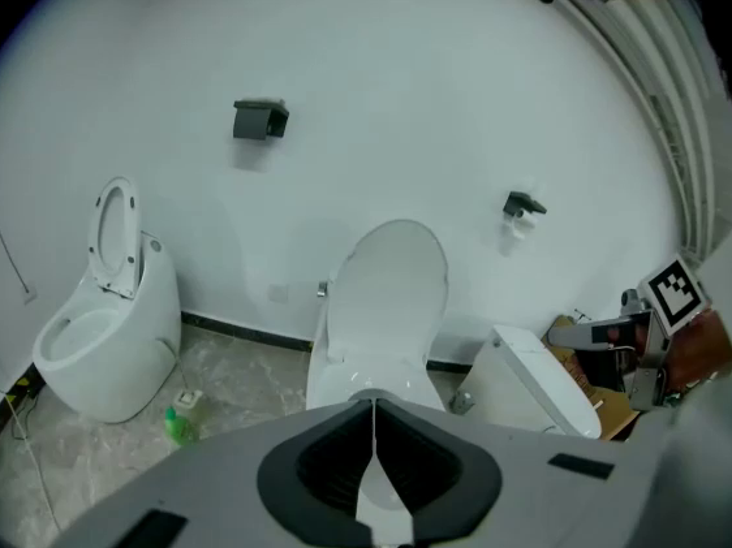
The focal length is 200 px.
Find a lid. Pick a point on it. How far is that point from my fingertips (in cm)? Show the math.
Where the fingertips would meet: at (384, 391), depth ≈ 11.0 cm
Lid: at (387, 300), depth ≈ 56.2 cm
Ahead = object depth − fingertip depth = 56.2 − 11.0 = 45.2 cm
Right of the fingertips ≈ 4.0 cm
Down from the fingertips ≈ -5.6 cm
Straight-line distance = √(ahead² + right² + down²) = √(45.2² + 4.0² + (-5.6)²) = 45.7 cm
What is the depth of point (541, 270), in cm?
88.5
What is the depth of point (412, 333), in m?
0.604
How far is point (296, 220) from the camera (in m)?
0.723
